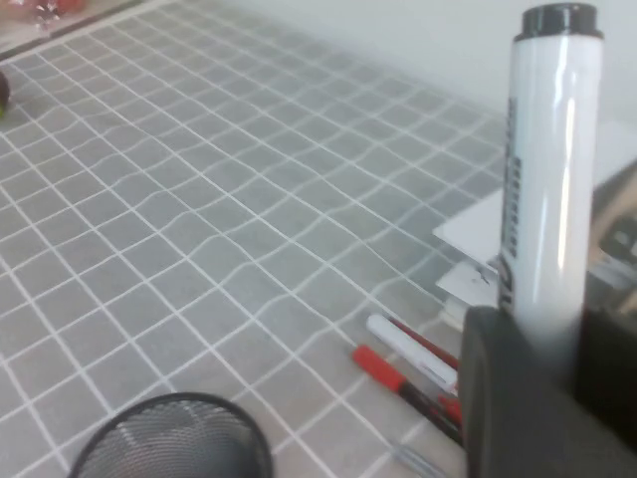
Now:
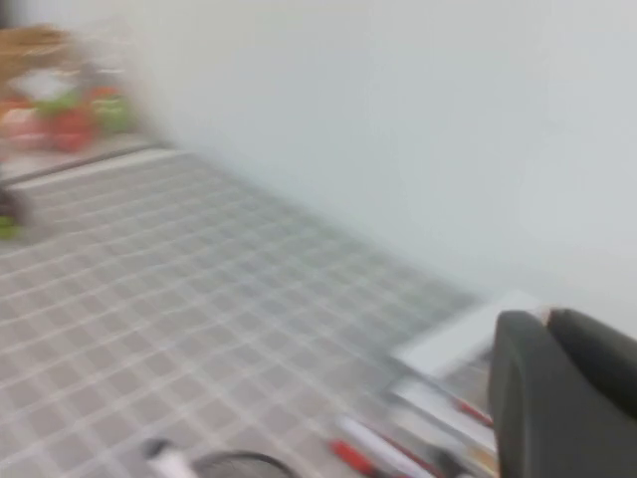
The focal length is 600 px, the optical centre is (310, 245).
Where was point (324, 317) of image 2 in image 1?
[355, 183]
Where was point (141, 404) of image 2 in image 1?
[121, 313]
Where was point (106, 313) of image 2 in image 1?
[90, 202]
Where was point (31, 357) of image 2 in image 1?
out of view
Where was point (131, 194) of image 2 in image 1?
[132, 53]
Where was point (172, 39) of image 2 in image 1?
out of view
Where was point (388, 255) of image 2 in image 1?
[442, 93]
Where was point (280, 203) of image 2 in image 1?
[307, 42]
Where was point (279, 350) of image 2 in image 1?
[294, 231]
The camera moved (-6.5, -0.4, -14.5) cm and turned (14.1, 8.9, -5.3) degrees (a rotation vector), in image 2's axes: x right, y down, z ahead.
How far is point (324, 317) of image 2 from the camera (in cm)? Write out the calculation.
Match in image 1: (355, 183)
Lens distortion: small
Corrected for the turn = (355, 183) rotated by (-14.1, -8.9, 5.3) degrees = (260, 332)
Parallax in x = 260 - 324 = -64 px
Pixels from centre = 260 - 310 = -50 px
Depth = (focal length * move right - pixels from centre * move ahead) / parallax = (600 * (-6.5) - (-50) * (-14.5)) / (-64) = (-3900 - 725) / (-64) = -4625 / (-64) = 72.3 cm
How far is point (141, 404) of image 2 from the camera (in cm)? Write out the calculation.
Match in image 1: (121, 313)
Lens distortion: small
Corrected for the turn = (121, 313) rotated by (-14.1, -8.9, 5.3) degrees = (-17, 455)
Parallax in x = -17 - 141 = -158 px
Pixels from centre = -17 - 310 = -327 px
Depth = (focal length * move right - pixels from centre * move ahead) / parallax = (600 * (-6.5) - (-327) * (-14.5)) / (-158) = (-3900 - 4741.5) / (-158) = -8641.5 / (-158) = 54.7 cm
